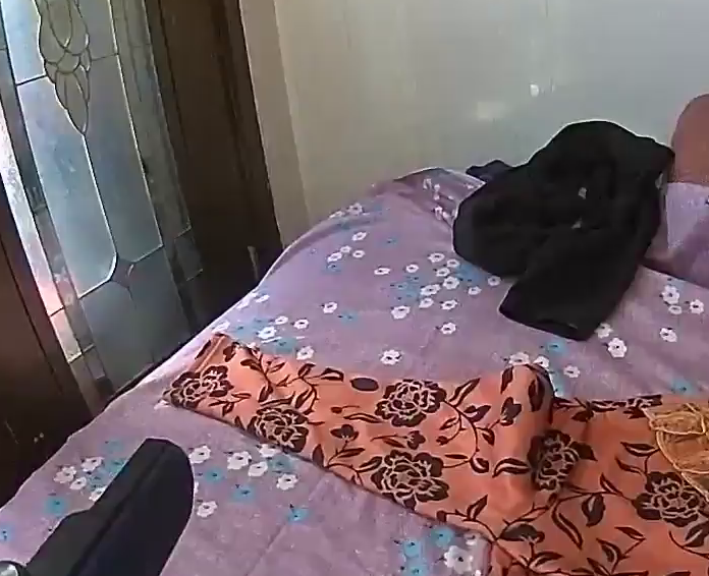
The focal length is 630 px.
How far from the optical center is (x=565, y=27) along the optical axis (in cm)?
94.1

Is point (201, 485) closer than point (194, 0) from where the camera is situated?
Yes

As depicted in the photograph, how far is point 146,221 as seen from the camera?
3.601 feet

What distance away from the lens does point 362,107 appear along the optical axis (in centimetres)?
124.2

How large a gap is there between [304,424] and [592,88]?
0.752 m

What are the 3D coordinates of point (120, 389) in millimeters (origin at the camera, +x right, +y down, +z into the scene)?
(-435, 186, 1088)

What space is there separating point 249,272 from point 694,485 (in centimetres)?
106.3

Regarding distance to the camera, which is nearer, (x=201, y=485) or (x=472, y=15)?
(x=201, y=485)

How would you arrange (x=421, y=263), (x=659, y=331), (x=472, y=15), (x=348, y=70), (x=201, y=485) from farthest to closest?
(x=348, y=70) → (x=472, y=15) → (x=421, y=263) → (x=659, y=331) → (x=201, y=485)

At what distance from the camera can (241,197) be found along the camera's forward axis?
129.4 centimetres

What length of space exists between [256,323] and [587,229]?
0.439 metres

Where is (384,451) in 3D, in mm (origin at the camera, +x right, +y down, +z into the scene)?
(25, 148, 552)

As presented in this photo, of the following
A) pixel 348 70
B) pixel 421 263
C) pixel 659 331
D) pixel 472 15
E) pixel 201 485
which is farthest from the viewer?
pixel 348 70

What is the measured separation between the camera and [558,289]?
2.323 ft

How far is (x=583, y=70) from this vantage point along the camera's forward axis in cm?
96.0

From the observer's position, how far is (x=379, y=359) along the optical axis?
693 millimetres

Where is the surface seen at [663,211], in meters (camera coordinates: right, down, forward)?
(0.404, -0.101, 0.745)

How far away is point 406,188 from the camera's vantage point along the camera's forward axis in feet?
3.441

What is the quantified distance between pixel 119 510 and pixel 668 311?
0.694 metres

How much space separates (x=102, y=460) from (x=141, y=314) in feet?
1.829

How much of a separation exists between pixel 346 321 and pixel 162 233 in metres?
0.526

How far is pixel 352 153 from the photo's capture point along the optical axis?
1.309m
